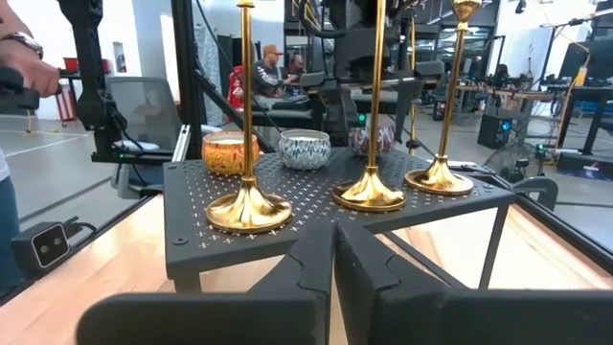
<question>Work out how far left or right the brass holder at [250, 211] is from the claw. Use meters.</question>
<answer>Looks like 0.050 m to the left.</answer>
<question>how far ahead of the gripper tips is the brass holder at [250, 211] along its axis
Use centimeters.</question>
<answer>Close to 10.8 cm.</answer>
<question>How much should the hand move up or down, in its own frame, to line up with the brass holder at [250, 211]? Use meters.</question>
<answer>Move the gripper 0.049 m down.</answer>
